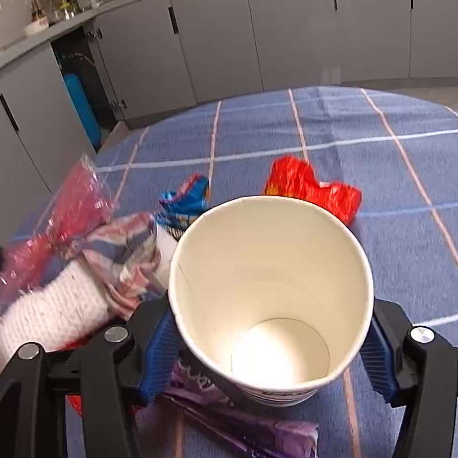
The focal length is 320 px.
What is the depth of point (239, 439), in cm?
10.4
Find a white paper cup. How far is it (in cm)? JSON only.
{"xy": [271, 292], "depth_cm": 13.4}
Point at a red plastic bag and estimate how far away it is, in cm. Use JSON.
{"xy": [291, 176], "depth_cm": 20.2}
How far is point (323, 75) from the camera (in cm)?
162.9
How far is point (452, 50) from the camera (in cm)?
148.9
